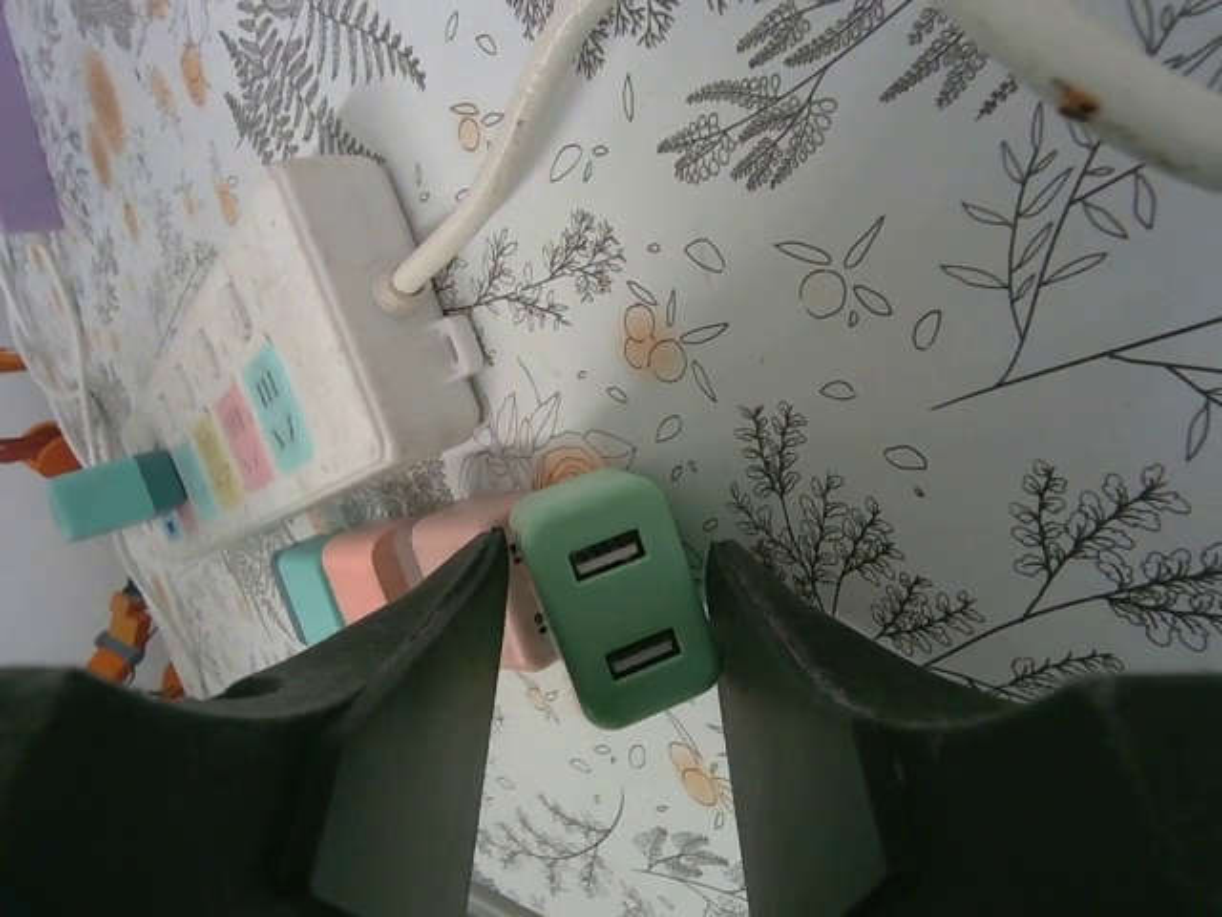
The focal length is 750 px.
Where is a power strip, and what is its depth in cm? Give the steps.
Location: (291, 392)
Endpoints: (233, 234), (341, 489)
Span in pixels = sqrt((341 - 233)**2 + (489 - 234)**2) = 277 px
Actual span ~ 7.5 cm
Depth = focal length * actual span / span in pixels = 750 * 7.5 / 277 = 20.3 cm
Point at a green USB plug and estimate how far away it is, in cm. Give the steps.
Location: (600, 545)
Endpoints: (548, 620), (685, 568)
Span in pixels = sqrt((685 - 548)**2 + (620 - 568)**2) = 147 px
Actual span ~ 2.6 cm
Depth = focal length * actual span / span in pixels = 750 * 2.6 / 147 = 13.3 cm
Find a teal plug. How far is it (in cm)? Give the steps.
Location: (104, 497)
Endpoints: (107, 464), (125, 526)
Span in pixels = sqrt((125 - 107)**2 + (526 - 464)**2) = 65 px
Actual span ~ 2.8 cm
Depth = focal length * actual span / span in pixels = 750 * 2.8 / 65 = 32.3 cm
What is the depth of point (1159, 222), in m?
0.087
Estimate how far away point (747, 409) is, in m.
0.138
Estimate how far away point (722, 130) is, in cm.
12.4
